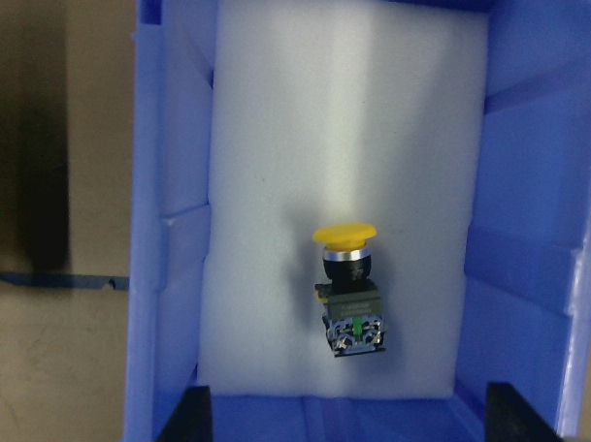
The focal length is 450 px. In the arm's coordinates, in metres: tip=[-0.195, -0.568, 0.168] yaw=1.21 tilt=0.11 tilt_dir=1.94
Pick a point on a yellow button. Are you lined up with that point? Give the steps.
Yellow button: at (342, 237)
Where the gripper would land: (313, 312)
Error right in the picture ≈ 0.015 m
Error up in the picture ≈ 0.051 m
Picture right, in the arm's axes = (cos(yaw), sin(yaw)) = (cos(1.21), sin(1.21)) = (0.353, 0.936)
Picture up, in the arm's axes = (-sin(yaw), cos(yaw)) = (-0.936, 0.353)
Move = error right × picture right + error up × picture up = 0.015 × (0.353, 0.936) + 0.051 × (-0.936, 0.353) = (-0.042, 0.032) m
Goal = tip + move = (-0.195, -0.568) + (-0.042, 0.032) = (-0.237, -0.536) m
Length of the move = √((-0.042)² + 0.032²) = 0.053 m
Lined up (within 0.02 m)? 0.053 ≥ 0.02, so no
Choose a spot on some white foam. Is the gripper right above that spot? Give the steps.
White foam: at (347, 104)
Where the gripper would land: (313, 312)
Error right in the picture ≈ 0.025 m
Error up in the picture ≈ 0.135 m
Picture right, in the arm's axes = (cos(yaw), sin(yaw)) = (cos(1.21), sin(1.21)) = (0.353, 0.936)
Picture up, in the arm's axes = (-sin(yaw), cos(yaw)) = (-0.936, 0.353)
Move = error right × picture right + error up × picture up = 0.025 × (0.353, 0.936) + 0.135 × (-0.936, 0.353) = (-0.118, 0.071) m
Goal = tip + move = (-0.195, -0.568) + (-0.118, 0.071) = (-0.313, -0.497) m
Length of the move = √((-0.118)² + 0.071²) = 0.138 m
Lined up (within 0.02 m)? 0.138 ≥ 0.02, so no
